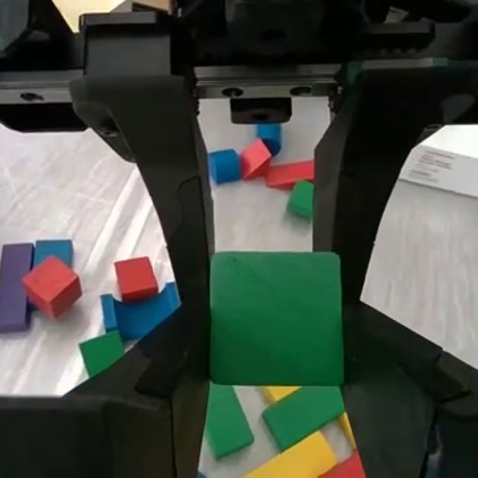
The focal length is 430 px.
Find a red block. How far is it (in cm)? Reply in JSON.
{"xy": [52, 280], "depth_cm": 32.2}
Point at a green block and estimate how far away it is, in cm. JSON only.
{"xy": [276, 327], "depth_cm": 9.6}
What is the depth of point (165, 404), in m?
0.061
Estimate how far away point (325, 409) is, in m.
0.319
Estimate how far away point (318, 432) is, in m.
0.307
